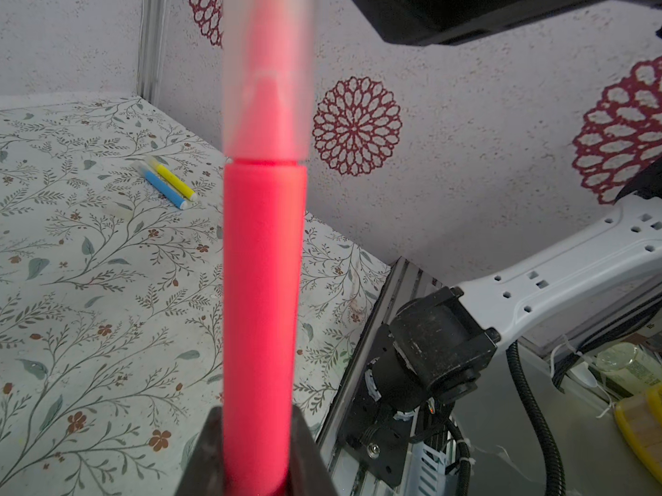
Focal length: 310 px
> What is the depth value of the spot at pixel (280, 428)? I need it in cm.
roughly 6.8 cm
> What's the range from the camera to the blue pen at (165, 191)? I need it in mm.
roughly 482 mm
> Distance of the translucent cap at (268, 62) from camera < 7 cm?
yes
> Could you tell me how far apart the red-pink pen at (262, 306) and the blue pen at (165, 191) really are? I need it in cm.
roughly 51.1 cm
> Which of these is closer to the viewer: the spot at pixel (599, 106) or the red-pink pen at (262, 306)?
the red-pink pen at (262, 306)
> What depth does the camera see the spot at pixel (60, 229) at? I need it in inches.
roughly 13.6 in
